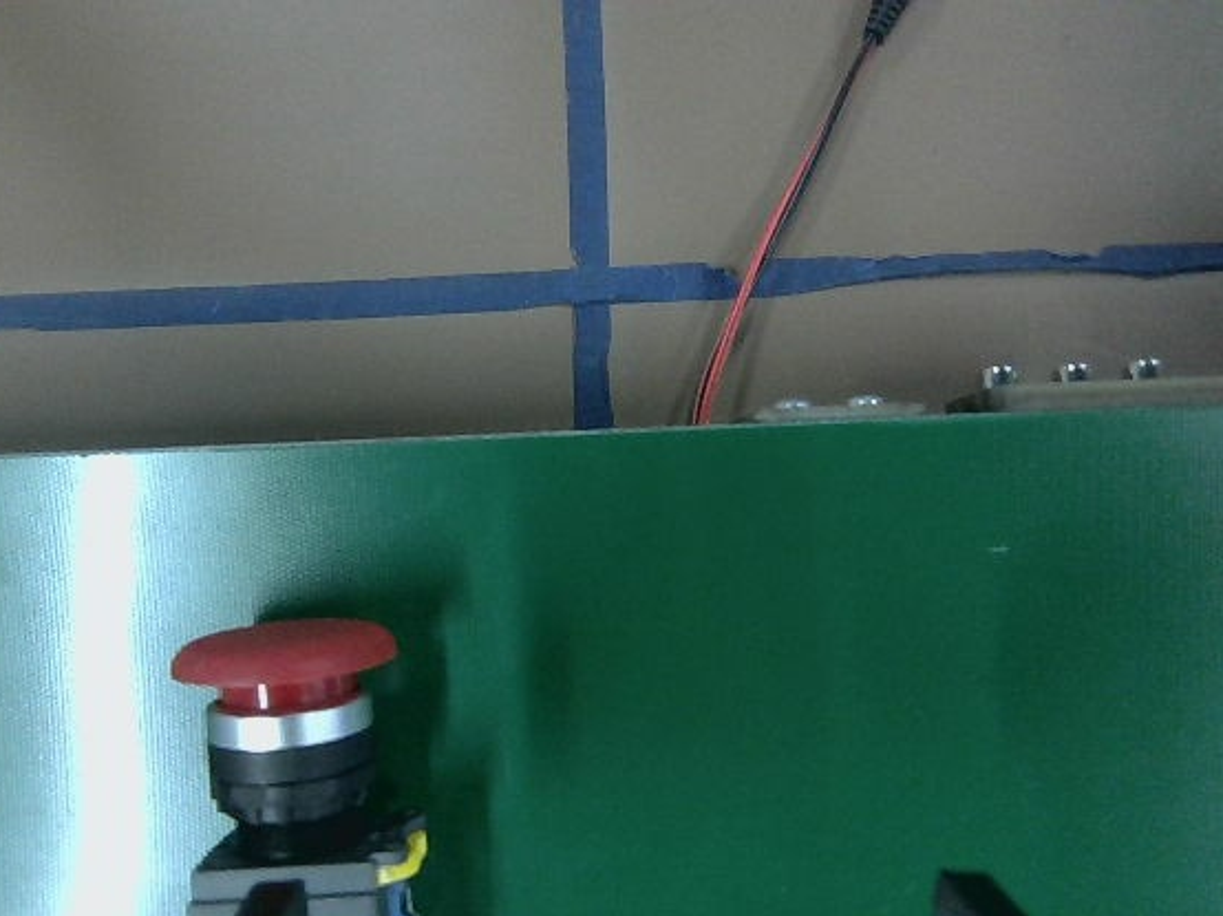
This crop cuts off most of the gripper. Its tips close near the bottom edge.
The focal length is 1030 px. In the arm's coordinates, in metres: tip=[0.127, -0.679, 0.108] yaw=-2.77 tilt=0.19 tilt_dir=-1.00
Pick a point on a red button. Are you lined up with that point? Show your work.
Red button: pixel (283, 760)
Spot straight below the gripper: (608, 841)
Error right in the image ≈ -0.058 m
Error up in the image ≈ 0.019 m
Image right, in the arm's axes = (cos(yaw), sin(yaw)) = (cos(-2.77), sin(-2.77)) = (-0.932, -0.363)
Image up, in the arm's axes = (-sin(yaw), cos(yaw)) = (0.363, -0.932)
Move = error right × image right + error up × image up = -0.058 × (-0.932, -0.363) + 0.019 × (0.363, -0.932) = (0.061, 0.003) m
Target = tip + move = (0.127, -0.679) + (0.061, 0.003) = (0.188, -0.676) m
Length of the move = √(0.061² + 0.003²) = 0.061 m
Lined up (within 0.02 m)? 0.061 ≥ 0.02, so no
